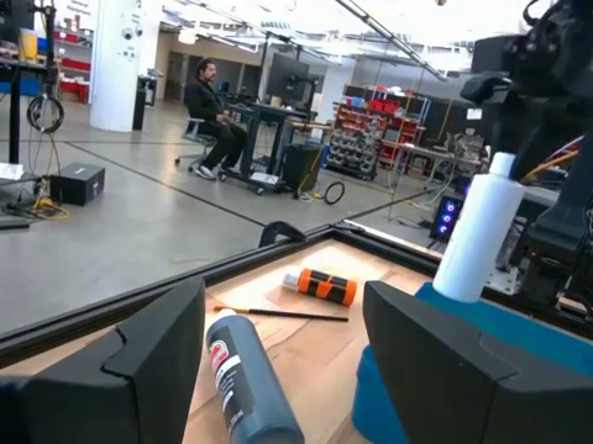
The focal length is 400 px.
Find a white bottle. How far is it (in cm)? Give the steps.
Pixel: (479, 234)
Edge pixels: (453, 298), (511, 153)
Size in pixels = √((511 − 453)² + (298 − 153)²) = 156 px
Real size ≈ 16.4 cm
Depth = focal length × real size ÷ size in pixels = 400 × 16.4 ÷ 156 = 42.1 cm
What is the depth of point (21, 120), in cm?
374.2
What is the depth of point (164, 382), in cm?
7.3
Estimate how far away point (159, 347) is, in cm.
7.0
